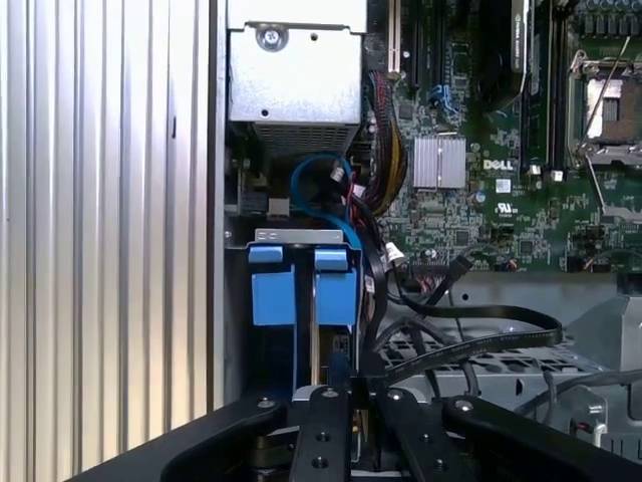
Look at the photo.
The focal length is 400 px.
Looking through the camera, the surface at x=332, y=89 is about 0.187 m away.
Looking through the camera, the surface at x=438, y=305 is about 0.343 m away.
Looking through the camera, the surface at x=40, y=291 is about 0.339 m away.
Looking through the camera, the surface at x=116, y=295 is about 0.344 m away.
